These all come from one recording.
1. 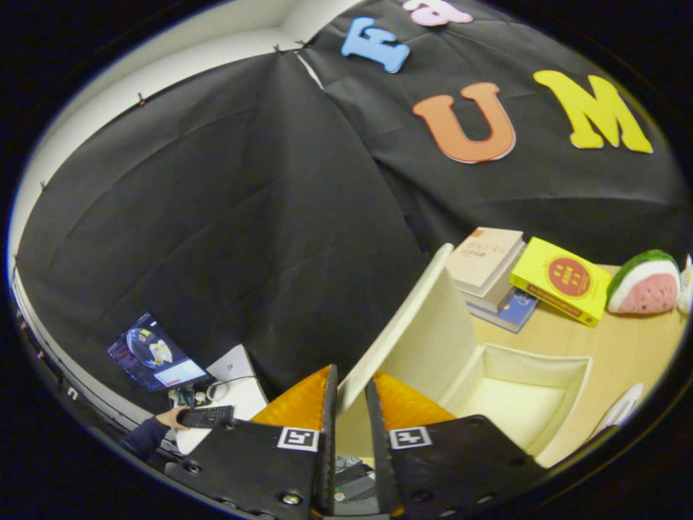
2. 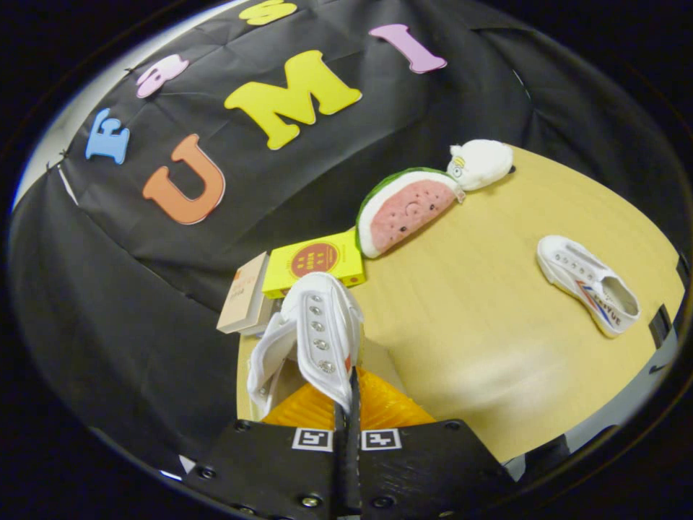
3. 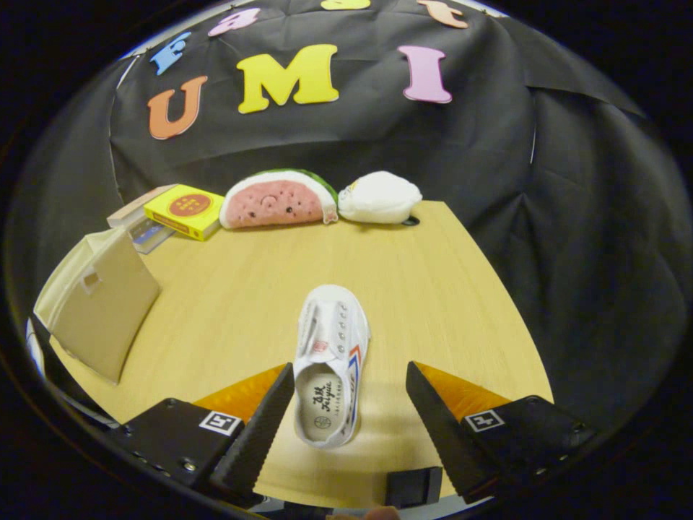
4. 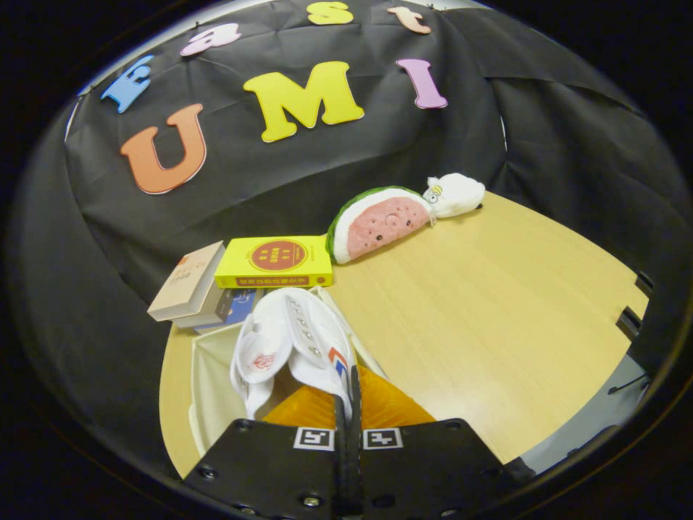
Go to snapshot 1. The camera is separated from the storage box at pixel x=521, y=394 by 252 mm.
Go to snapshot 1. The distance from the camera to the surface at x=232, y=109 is 602 mm.
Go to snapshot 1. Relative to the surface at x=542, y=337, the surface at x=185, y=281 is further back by 330 mm.
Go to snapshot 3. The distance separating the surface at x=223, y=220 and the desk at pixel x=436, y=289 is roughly 515 mm.
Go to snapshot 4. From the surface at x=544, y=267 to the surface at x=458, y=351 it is 307 mm.
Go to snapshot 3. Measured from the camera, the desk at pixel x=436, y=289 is 359 mm away.
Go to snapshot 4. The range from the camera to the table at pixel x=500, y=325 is 308 mm.
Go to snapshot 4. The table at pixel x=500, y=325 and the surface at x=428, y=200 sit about 462 mm from each other.
